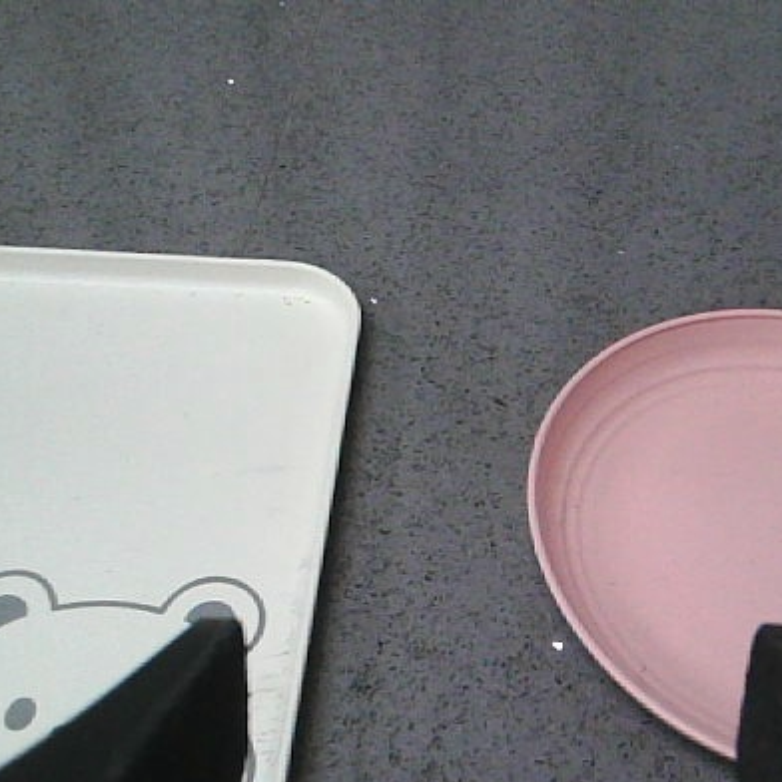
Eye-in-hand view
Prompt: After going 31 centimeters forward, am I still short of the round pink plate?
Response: nope

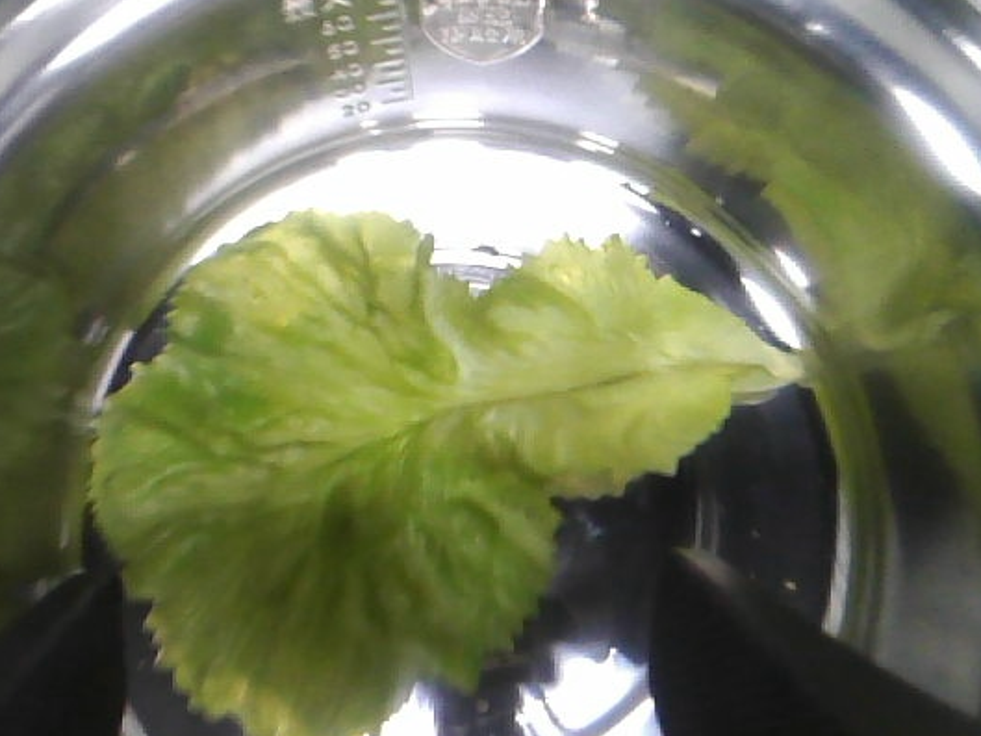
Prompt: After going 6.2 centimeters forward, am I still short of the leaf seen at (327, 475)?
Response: yep

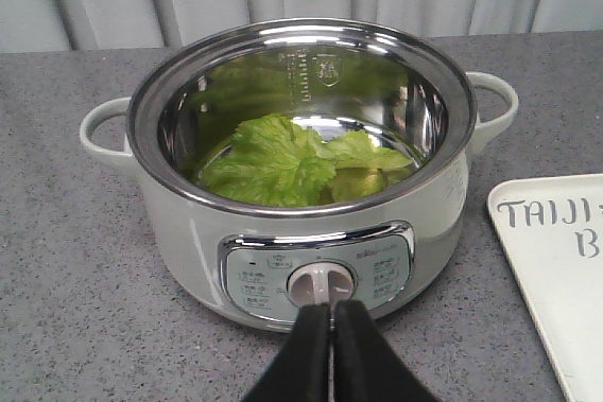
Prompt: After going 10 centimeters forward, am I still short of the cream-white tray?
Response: yep

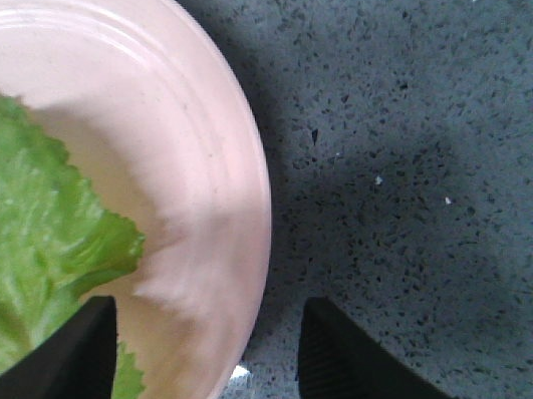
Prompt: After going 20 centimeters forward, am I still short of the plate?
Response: nope

